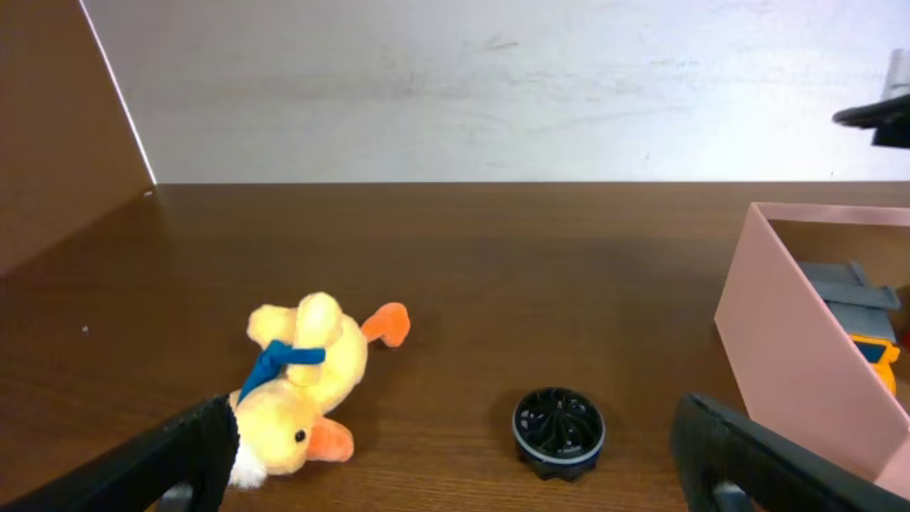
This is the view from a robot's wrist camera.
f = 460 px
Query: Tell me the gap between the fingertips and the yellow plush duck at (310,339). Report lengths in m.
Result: 0.201m.
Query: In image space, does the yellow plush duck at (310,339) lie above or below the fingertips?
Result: Above.
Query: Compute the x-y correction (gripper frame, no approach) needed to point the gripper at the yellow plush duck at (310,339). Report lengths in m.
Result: Left: 0.087m, down: 0.093m.
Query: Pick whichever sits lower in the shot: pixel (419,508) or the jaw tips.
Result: Pixel (419,508).
